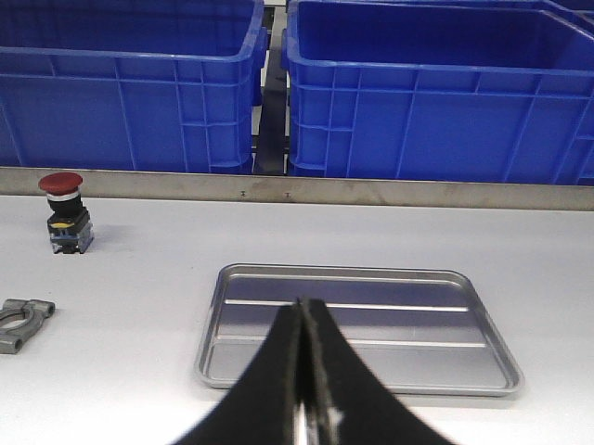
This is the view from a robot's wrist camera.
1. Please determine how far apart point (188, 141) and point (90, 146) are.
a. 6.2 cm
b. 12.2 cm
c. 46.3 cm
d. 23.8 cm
b. 12.2 cm
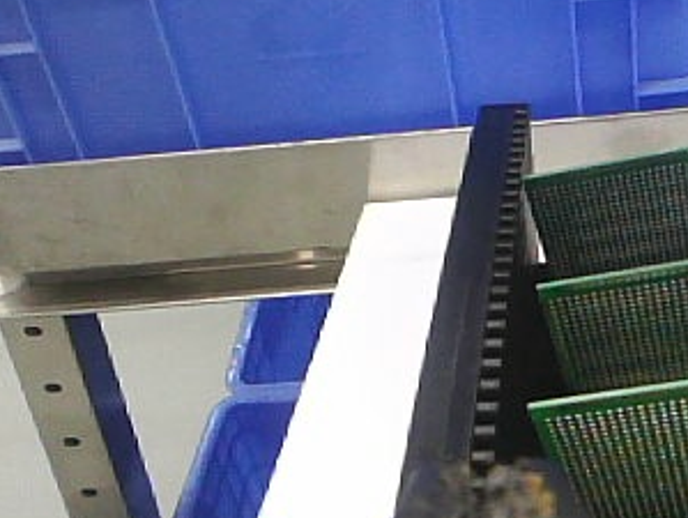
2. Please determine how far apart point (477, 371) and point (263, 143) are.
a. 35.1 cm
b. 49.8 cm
a. 35.1 cm
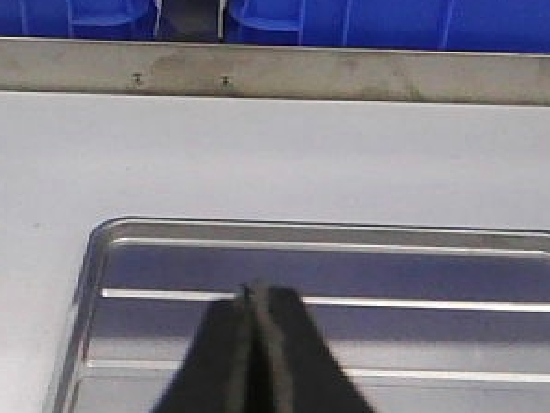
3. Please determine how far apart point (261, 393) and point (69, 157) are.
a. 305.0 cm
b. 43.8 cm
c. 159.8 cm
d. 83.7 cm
b. 43.8 cm
